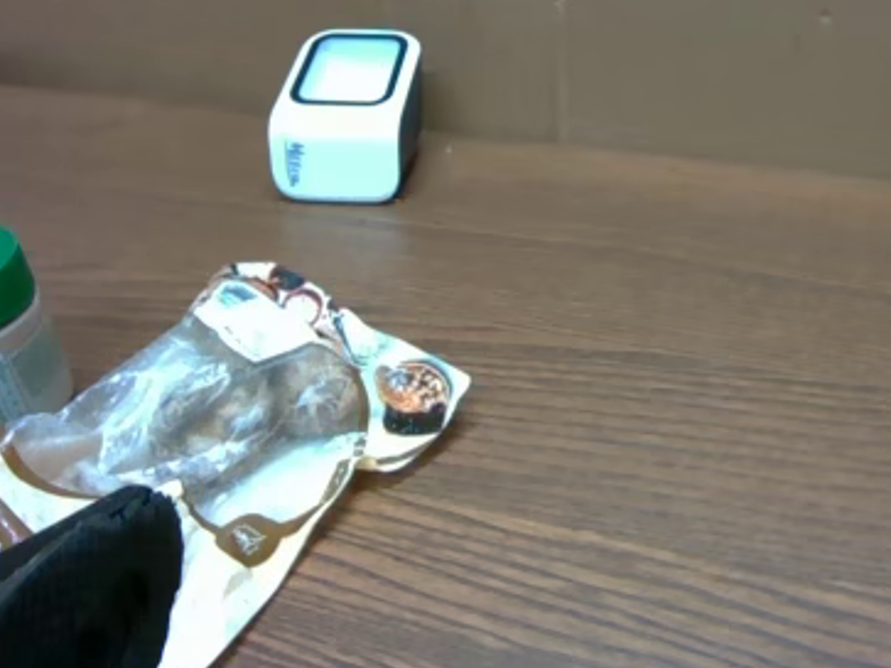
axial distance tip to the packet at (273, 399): 198 millimetres.
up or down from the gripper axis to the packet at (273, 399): Down.
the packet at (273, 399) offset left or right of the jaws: Left 121 millimetres.
